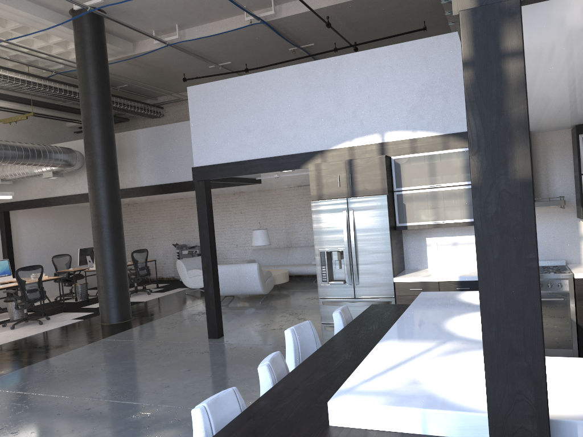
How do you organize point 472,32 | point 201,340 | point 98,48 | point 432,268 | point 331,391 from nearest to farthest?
1. point 472,32
2. point 331,391
3. point 432,268
4. point 201,340
5. point 98,48

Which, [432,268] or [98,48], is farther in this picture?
[98,48]

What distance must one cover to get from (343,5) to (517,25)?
819 centimetres

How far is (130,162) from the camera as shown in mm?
9885

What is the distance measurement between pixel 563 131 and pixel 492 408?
464cm

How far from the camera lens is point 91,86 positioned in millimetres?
8609

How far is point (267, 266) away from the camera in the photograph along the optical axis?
12.2 metres

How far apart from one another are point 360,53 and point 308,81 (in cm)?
71

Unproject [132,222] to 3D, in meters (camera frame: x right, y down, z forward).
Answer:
(-4.66, -0.10, 14.82)

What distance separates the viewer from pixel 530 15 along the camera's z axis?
1.75m

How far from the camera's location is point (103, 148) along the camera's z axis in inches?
342

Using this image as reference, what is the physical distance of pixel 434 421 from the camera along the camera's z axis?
172 cm

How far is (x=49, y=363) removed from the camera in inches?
253

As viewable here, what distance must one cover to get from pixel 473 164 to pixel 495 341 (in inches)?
19.8

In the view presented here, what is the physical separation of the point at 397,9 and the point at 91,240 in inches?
396

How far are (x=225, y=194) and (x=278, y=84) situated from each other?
7.40 metres

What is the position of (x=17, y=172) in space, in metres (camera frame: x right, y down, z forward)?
(-5.65, -1.12, 10.42)

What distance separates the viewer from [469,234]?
5.64m

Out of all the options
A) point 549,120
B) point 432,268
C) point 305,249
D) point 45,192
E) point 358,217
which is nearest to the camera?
point 549,120

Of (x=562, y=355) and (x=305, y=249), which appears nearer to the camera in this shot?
(x=562, y=355)

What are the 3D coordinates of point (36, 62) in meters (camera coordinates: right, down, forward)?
(-5.45, -3.50, 10.77)

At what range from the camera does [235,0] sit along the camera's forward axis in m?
8.18
